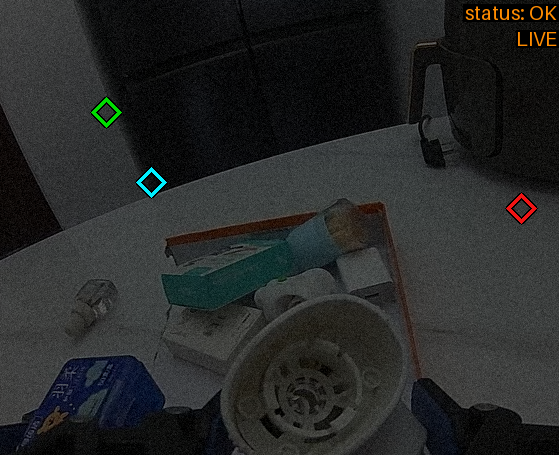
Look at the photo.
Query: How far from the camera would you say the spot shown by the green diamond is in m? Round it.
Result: 1.3
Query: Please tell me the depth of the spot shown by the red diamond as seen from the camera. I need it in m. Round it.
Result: 0.4
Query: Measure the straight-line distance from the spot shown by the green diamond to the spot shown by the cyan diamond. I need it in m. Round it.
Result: 0.3
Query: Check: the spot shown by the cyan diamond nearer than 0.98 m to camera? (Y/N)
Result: N.
